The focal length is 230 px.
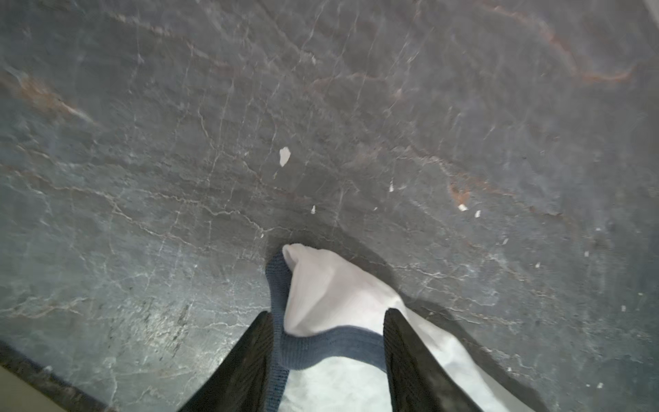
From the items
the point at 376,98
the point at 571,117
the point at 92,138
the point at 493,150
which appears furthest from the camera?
the point at 571,117

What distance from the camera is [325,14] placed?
0.471 feet

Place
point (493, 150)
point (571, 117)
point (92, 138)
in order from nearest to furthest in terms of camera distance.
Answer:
1. point (92, 138)
2. point (493, 150)
3. point (571, 117)

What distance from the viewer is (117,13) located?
0.12m

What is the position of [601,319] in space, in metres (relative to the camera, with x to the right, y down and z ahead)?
(0.248, 0.104, 0.209)

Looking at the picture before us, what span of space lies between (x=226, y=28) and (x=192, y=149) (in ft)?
0.22

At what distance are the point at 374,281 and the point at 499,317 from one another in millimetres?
119

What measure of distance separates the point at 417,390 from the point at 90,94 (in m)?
0.18

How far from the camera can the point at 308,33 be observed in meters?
0.14

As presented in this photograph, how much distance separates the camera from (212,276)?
126 millimetres

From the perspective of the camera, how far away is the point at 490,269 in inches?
6.93

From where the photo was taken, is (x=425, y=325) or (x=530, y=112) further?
(x=530, y=112)

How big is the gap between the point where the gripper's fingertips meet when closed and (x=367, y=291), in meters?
0.04

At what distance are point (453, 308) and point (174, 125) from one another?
0.21 meters

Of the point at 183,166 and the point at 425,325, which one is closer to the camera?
the point at 183,166

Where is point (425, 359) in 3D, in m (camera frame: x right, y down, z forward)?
(0.028, 0.044, 0.067)

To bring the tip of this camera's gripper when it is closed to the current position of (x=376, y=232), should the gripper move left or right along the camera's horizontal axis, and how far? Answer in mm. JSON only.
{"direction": "right", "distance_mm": 32}

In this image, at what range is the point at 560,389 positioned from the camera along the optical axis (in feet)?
0.64

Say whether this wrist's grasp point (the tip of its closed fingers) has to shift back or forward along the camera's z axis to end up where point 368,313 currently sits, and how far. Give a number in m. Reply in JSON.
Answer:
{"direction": "forward", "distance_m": 0.036}

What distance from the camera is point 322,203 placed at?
14.2 centimetres

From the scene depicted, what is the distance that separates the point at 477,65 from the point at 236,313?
0.23m

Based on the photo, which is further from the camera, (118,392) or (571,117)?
(571,117)

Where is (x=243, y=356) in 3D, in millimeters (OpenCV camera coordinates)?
(-26, 44, 69)

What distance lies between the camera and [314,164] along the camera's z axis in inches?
5.56

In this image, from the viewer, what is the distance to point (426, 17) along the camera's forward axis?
0.534ft

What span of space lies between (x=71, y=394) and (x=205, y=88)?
15.5 centimetres

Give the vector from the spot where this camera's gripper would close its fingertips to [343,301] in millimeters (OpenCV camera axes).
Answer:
(9, 3, 35)
